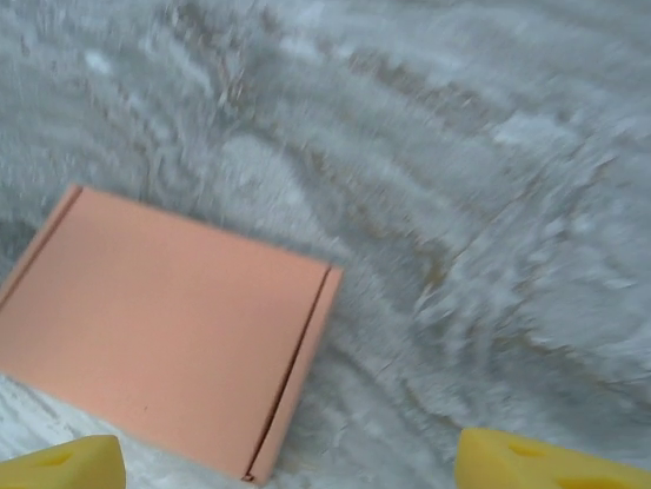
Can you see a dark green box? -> no
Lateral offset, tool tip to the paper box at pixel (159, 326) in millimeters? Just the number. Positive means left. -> +57
